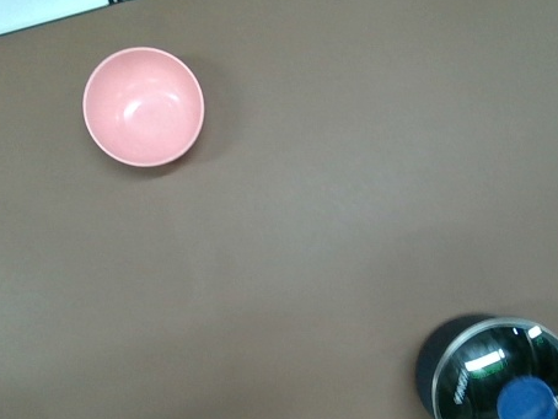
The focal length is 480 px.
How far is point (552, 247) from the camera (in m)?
0.61
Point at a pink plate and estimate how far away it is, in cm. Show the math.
Pixel: (144, 108)
Edge pixels: (82, 106), (203, 106)
Apparent size = 203 - 82 = 121 px
True size: about 13.2 cm
Distance = focal length * true size / apparent size = 480 * 13.2 / 121 = 52.4 cm
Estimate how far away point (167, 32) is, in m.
0.58
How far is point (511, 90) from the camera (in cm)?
60.4
